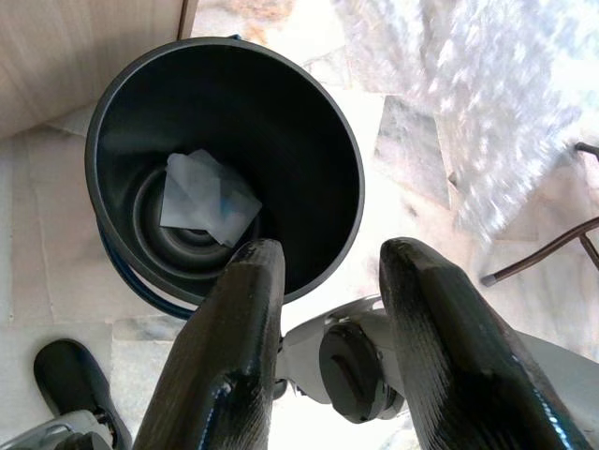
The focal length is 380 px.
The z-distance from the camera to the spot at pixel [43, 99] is 0.44m.
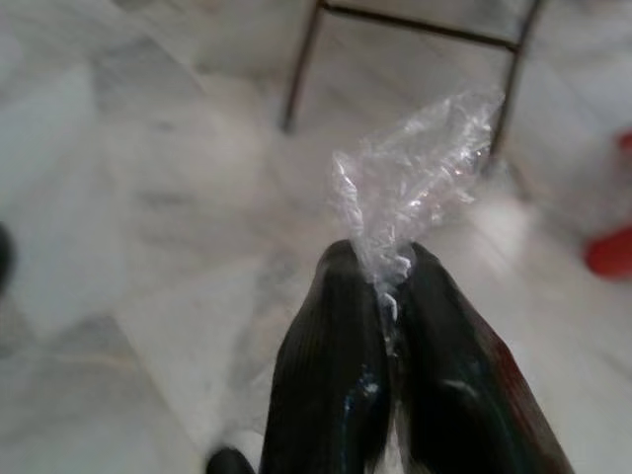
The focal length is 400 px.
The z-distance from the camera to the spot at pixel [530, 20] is 0.72m.
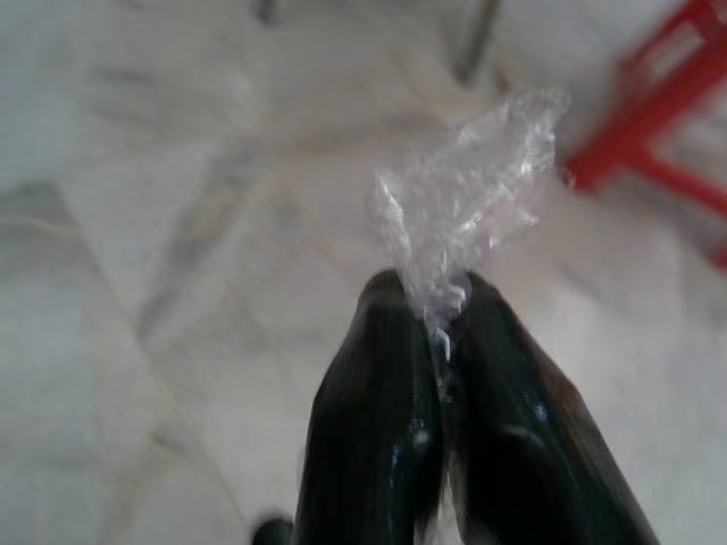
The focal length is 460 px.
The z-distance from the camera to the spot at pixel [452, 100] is 0.87m.
